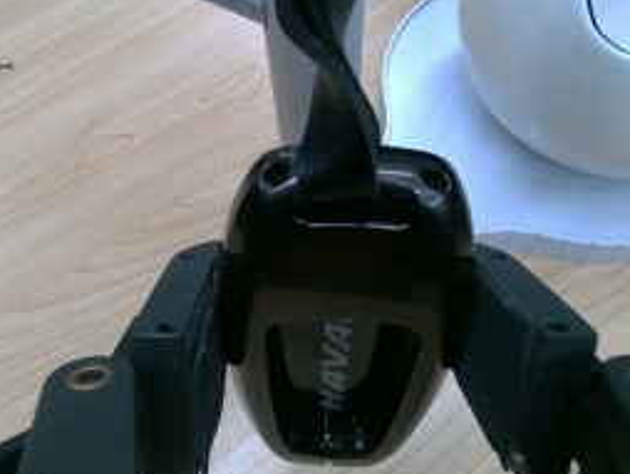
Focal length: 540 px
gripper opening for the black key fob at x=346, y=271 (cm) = 4.3
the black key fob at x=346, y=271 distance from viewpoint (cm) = 8.9
